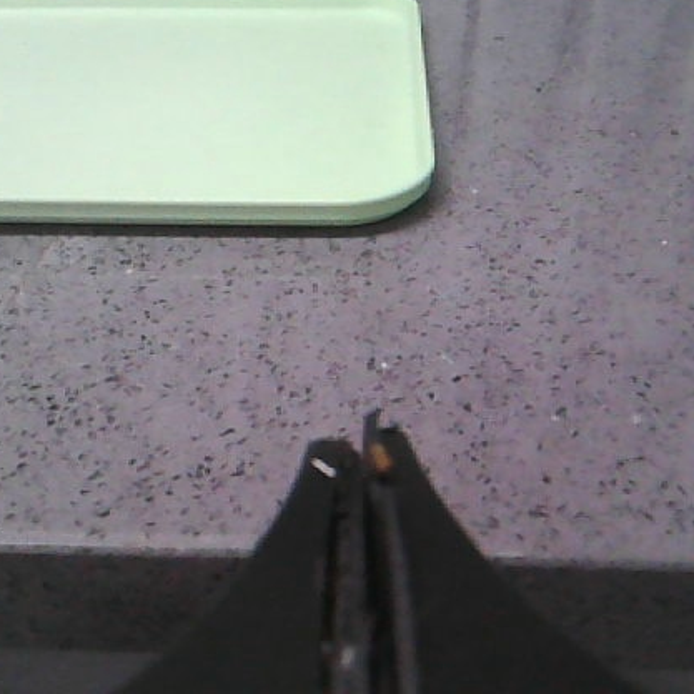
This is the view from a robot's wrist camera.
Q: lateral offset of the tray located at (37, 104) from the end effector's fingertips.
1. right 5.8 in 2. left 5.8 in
2
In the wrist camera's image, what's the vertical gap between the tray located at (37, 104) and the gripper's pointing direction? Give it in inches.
Up 0.5 in.
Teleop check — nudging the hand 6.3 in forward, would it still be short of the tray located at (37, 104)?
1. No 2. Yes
2
